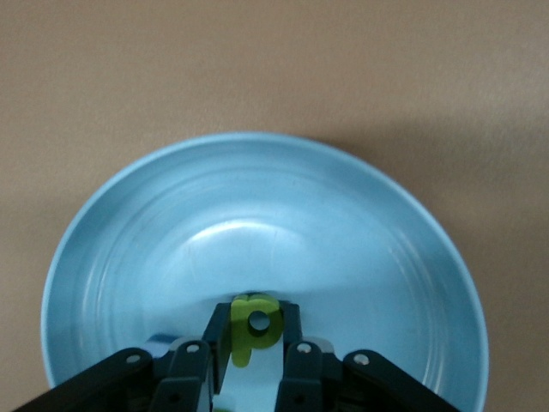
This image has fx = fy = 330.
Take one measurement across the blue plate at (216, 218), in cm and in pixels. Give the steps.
Actual size ~ 17.7 cm
Edges: (56, 252), (470, 278)
Apparent size = sqrt((470 - 56)**2 + (278 - 252)**2) = 415 px
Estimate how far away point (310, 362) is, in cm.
11.0
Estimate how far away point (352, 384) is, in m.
0.105
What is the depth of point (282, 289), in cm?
16.4
